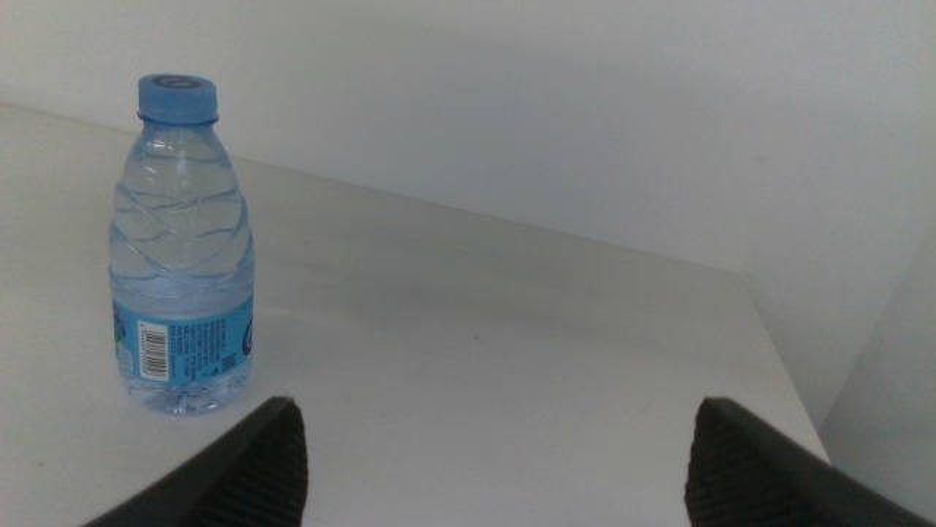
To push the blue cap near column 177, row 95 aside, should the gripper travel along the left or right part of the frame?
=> Left
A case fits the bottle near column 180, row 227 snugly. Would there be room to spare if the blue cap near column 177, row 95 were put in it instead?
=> Yes
